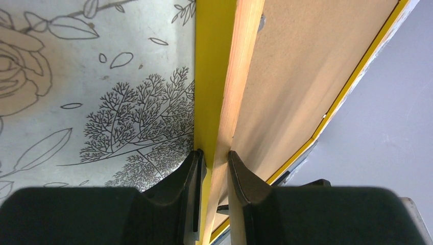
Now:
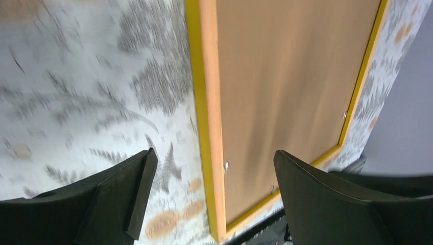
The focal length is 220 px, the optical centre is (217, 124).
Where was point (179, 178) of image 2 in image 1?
hidden
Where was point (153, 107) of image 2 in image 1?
hidden
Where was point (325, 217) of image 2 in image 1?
on the gripper
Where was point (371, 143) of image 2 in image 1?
[325, 129]
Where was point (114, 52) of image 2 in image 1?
[75, 170]
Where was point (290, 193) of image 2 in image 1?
on the gripper
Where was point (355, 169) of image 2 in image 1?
[307, 152]
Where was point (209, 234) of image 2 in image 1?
out of view
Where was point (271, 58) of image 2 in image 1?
[274, 100]
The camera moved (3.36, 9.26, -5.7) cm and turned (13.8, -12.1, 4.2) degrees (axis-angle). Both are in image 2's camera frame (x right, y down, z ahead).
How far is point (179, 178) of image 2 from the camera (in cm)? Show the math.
Same point in image 1: hidden, so can't triangulate
Estimated depth: about 23.4 cm
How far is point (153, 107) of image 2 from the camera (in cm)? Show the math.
Same point in image 1: hidden, so can't triangulate
Estimated depth: about 18.2 cm
